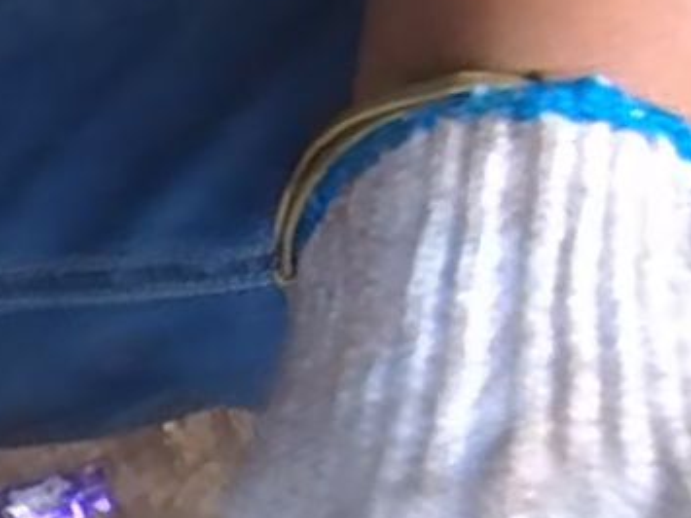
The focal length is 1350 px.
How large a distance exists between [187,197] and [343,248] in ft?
0.450

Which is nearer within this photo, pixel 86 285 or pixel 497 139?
pixel 497 139

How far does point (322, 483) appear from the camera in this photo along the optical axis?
0.136 meters

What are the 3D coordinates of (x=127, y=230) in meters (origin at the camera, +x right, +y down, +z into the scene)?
(-0.047, -0.006, 0.296)

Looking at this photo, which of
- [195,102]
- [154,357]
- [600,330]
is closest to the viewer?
[600,330]

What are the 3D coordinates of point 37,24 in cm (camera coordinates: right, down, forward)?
(-6.7, -5.1, 30.5)

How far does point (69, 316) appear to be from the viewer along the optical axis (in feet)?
1.048

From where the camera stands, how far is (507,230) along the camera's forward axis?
14.0 centimetres

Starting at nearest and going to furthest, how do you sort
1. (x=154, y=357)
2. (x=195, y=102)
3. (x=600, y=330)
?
(x=600, y=330), (x=195, y=102), (x=154, y=357)

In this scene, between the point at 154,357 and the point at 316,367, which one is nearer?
the point at 316,367

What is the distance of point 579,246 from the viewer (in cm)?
13.7

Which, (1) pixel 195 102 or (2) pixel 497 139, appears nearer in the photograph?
(2) pixel 497 139

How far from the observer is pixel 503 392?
0.420 ft

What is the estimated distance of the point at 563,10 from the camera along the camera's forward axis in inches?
6.57

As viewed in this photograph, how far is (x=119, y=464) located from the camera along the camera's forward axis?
2.401ft

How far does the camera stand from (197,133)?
28.9 centimetres

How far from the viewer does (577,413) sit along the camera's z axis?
4.96 inches

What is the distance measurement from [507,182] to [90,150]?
17.2 centimetres

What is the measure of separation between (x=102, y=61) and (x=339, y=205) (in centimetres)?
15.4

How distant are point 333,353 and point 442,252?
0.017m

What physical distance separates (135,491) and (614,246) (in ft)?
2.003

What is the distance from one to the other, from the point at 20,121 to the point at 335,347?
176mm

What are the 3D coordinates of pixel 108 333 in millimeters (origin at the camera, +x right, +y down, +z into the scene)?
(-56, 18, 322)
